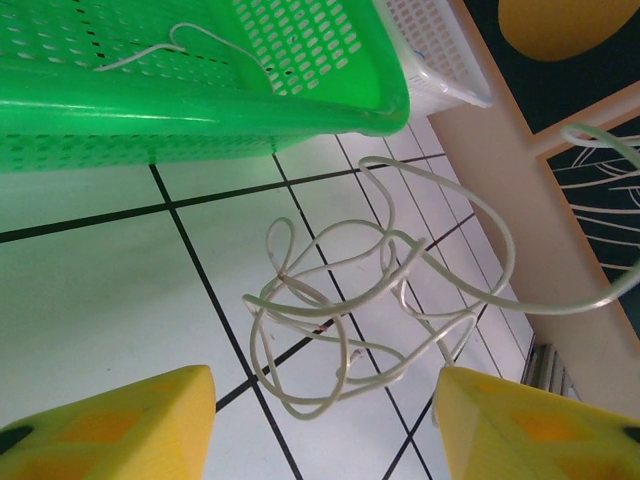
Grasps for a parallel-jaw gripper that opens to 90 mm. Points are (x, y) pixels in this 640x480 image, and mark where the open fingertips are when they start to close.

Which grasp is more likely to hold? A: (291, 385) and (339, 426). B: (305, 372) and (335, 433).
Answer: B

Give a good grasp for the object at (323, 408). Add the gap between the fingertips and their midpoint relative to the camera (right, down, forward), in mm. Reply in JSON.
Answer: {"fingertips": [[294, 364], [330, 455]], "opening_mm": 53, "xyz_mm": [-3, 93, 219]}

